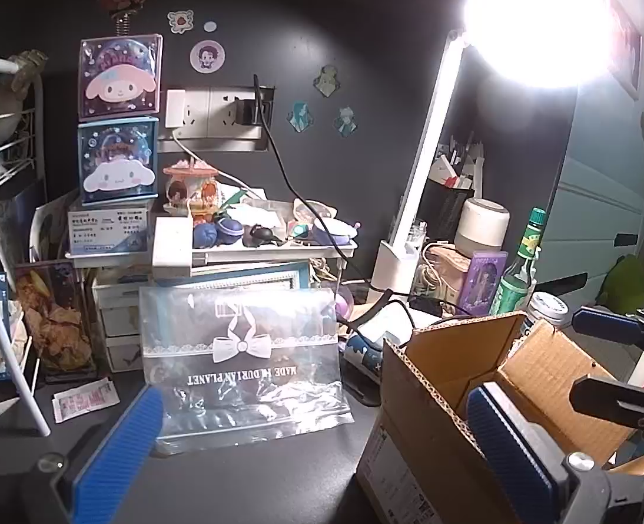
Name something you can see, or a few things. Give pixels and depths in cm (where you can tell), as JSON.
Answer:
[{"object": "bright desk lamp", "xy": [529, 28], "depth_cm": 28.3}, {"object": "clear plastic bag", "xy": [246, 370]}]

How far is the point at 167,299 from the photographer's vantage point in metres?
0.341

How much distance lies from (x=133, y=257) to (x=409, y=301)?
16.12 inches

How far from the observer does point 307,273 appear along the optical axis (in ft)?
1.440

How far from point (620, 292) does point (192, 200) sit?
1.558m

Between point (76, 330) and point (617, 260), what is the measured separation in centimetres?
176.1

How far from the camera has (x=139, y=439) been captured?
0.089 metres

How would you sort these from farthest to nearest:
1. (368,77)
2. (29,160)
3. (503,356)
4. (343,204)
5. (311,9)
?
(343,204)
(368,77)
(311,9)
(29,160)
(503,356)

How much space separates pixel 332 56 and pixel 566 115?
0.403 meters

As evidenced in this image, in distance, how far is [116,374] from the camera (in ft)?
1.244

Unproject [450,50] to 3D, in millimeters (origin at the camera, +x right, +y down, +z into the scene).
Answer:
(162, -268, 378)

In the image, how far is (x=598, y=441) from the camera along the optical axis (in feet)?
0.678

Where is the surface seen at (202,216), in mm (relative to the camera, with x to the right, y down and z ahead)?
(-140, -54, 406)

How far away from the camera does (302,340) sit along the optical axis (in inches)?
15.85

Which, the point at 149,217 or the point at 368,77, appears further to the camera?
the point at 368,77

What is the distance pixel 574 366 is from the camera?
0.259 meters

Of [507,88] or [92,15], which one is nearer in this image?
[92,15]

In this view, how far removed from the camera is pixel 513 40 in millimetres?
316
